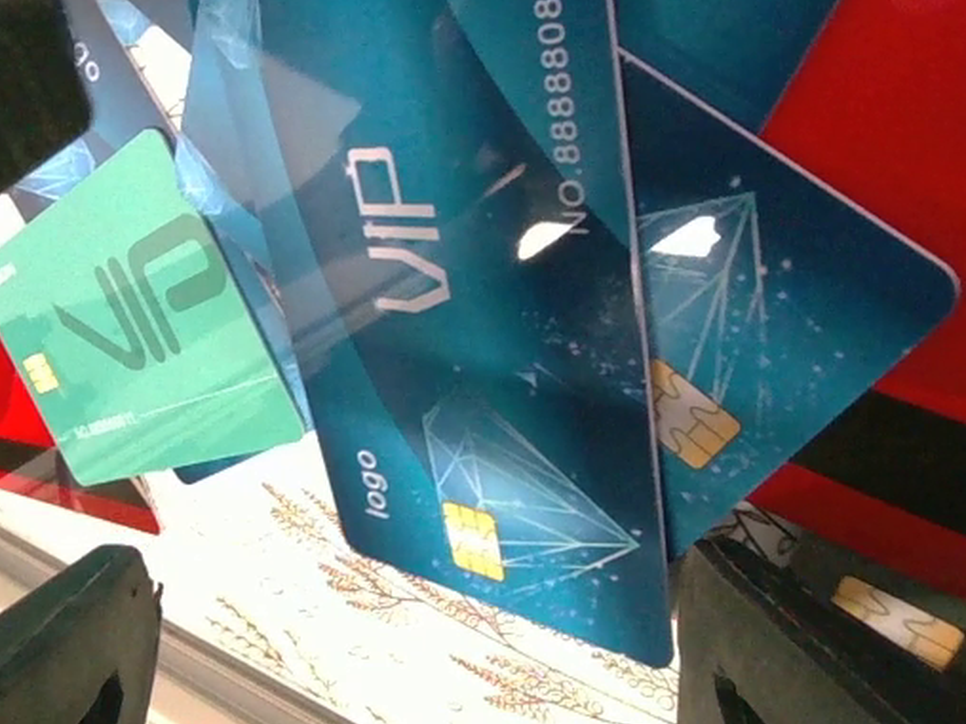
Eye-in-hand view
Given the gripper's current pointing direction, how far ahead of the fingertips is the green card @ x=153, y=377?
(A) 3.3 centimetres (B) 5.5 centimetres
(B)
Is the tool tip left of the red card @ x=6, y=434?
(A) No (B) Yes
(A)
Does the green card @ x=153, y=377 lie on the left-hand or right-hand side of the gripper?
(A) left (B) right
(A)
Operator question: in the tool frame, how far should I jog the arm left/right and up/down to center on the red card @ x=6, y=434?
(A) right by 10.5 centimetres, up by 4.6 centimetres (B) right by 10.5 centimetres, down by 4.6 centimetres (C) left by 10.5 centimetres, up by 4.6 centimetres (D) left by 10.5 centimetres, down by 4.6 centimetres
(D)
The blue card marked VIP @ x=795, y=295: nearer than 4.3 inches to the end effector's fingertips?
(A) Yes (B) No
(A)
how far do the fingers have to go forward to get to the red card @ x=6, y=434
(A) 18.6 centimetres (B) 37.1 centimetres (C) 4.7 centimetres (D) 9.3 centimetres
(D)
